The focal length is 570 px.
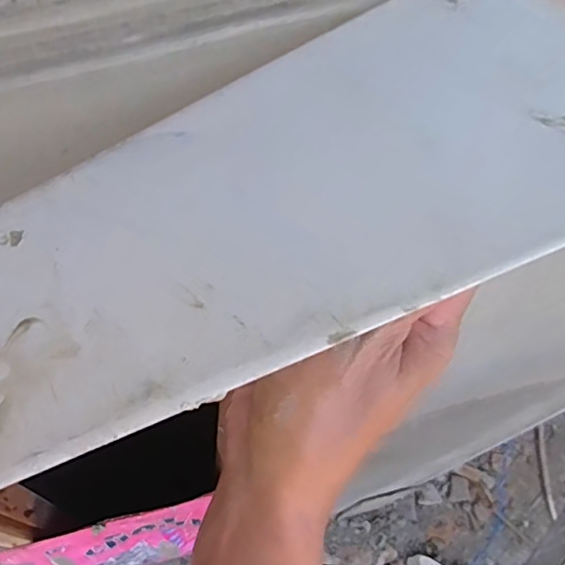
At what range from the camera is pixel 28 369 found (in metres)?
0.144

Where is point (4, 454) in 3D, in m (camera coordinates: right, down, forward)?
(-0.070, 0.043, 0.128)

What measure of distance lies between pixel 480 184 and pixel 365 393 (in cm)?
6.9

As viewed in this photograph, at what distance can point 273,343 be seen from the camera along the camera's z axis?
0.148m

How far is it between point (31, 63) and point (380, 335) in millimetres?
146

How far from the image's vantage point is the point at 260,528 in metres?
0.208

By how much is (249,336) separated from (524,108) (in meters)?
0.107

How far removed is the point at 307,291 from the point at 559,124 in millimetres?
88

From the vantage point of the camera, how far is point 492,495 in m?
2.386

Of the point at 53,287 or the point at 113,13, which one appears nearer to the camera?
the point at 53,287

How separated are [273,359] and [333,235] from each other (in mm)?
43

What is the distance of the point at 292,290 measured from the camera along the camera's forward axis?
159 millimetres

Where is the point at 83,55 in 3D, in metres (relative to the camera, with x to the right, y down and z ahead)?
(-0.069, -0.073, 0.204)

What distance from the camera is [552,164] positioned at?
18.0 centimetres

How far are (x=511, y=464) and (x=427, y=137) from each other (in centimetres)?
256.8

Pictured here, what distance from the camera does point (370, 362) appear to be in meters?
0.195

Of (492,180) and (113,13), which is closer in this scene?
(492,180)

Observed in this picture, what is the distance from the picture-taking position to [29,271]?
166mm

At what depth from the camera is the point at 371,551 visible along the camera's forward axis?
2.192 m

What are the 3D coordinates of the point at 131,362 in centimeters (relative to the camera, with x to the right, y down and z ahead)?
(-4.0, 2.2, 14.5)
